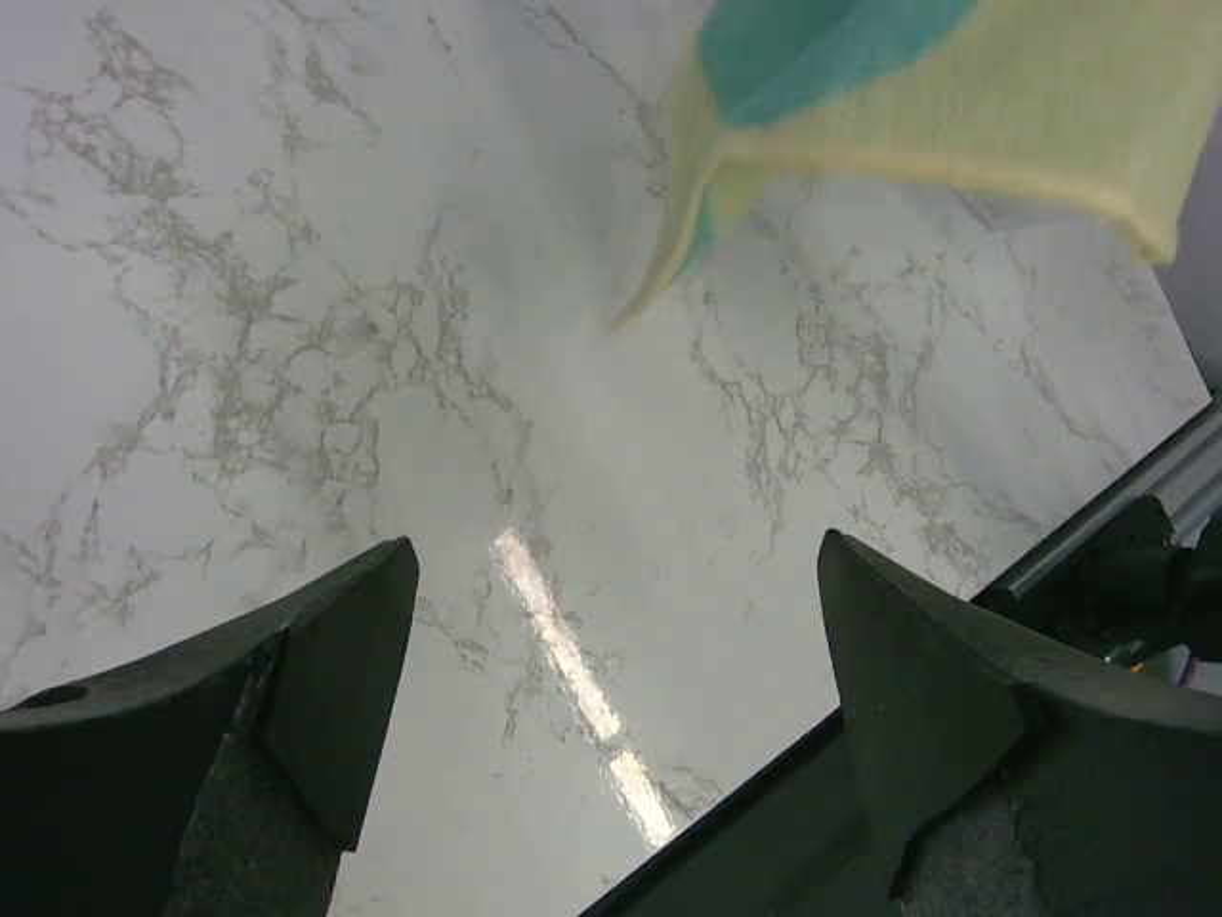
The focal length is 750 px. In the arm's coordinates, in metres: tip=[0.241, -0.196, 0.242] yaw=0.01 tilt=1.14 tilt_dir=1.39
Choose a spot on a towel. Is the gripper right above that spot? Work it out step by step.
Towel: at (1066, 104)
Going straight down, the gripper lands at: (434, 598)
Offset right in the image ≈ 0.142 m
Offset up in the image ≈ 0.138 m
Image right, in the arm's axes = (cos(yaw), sin(yaw)) = (cos(0.01), sin(0.01)) = (1.000, 0.010)
Image up, in the arm's axes = (-sin(yaw), cos(yaw)) = (-0.010, 1.000)
Move = offset right × image right + offset up × image up = 0.142 × (1.000, 0.010) + 0.138 × (-0.010, 1.000) = (0.141, 0.139) m
New position = tip + move = (0.241, -0.196) + (0.141, 0.139) = (0.382, -0.057) m
Length of the move = √(0.141² + 0.139²) = 0.198 m
Lined up (within 0.02 m)? 0.198 ≥ 0.02, so no
